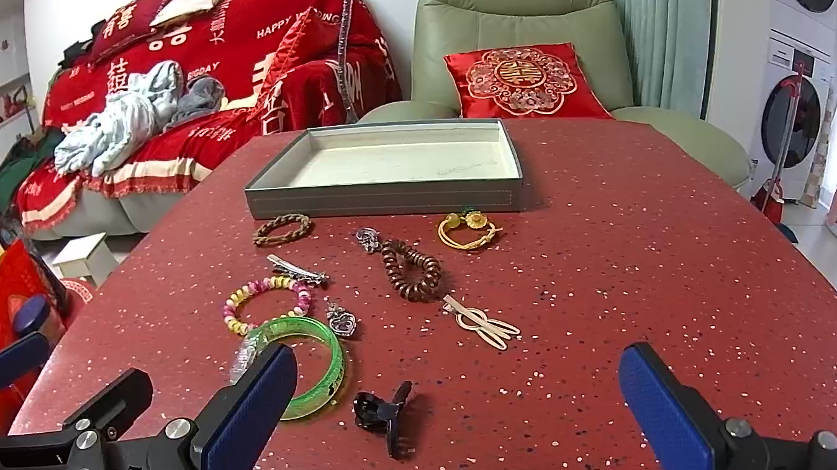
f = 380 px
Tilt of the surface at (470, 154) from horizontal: 1 degree
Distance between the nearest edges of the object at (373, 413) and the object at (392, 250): 3.2 inches
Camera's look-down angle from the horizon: 33 degrees
